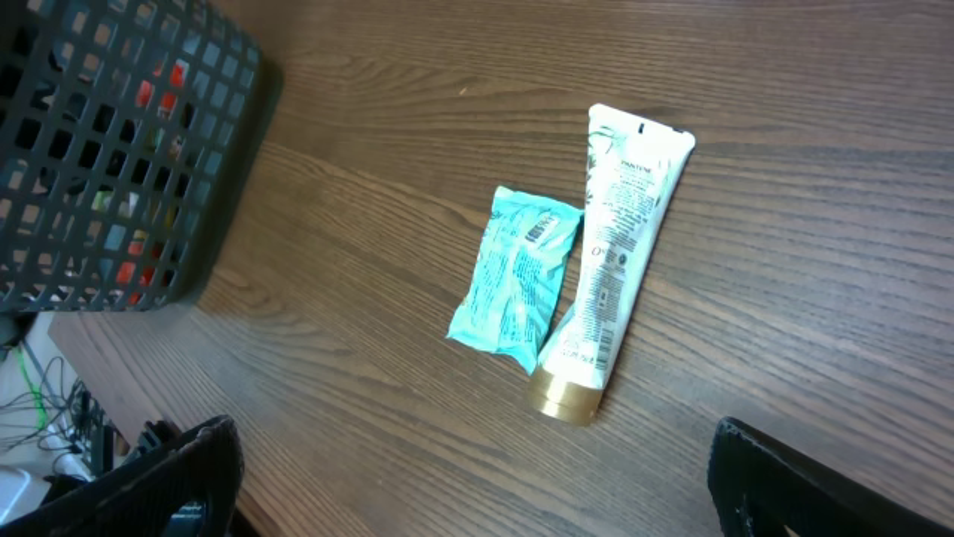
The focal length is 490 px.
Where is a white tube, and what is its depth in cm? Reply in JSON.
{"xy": [641, 149], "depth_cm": 31.5}
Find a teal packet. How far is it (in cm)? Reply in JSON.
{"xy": [504, 312], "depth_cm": 35.0}
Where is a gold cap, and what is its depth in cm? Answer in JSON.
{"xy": [568, 402], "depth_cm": 30.2}
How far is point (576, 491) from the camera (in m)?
0.33
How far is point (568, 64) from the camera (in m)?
0.40
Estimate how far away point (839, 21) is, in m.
0.31
